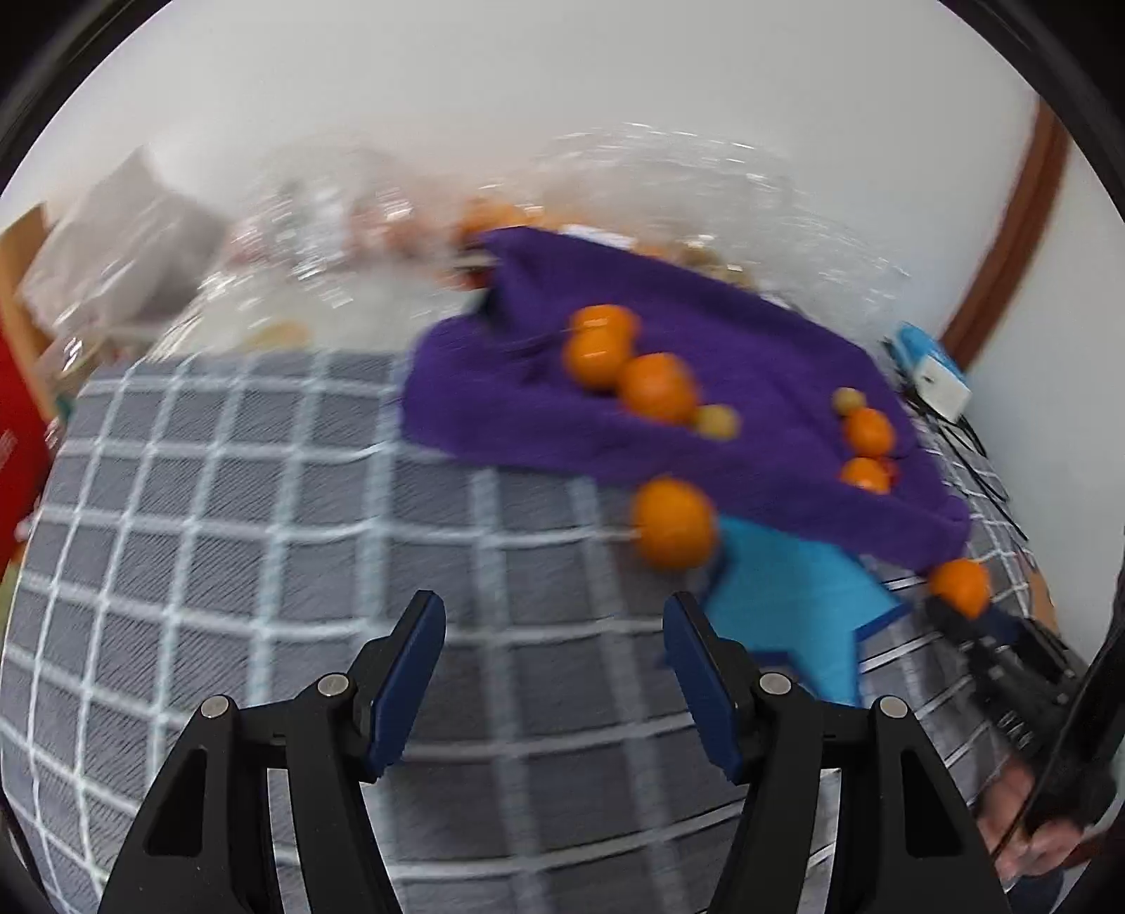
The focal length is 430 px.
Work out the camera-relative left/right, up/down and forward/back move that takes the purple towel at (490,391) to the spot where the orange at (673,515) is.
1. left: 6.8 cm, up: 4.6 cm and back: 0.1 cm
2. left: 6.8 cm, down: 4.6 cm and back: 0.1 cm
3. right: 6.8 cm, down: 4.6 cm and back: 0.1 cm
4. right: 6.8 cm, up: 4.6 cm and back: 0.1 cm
3.
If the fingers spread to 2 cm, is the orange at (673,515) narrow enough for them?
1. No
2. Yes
1.
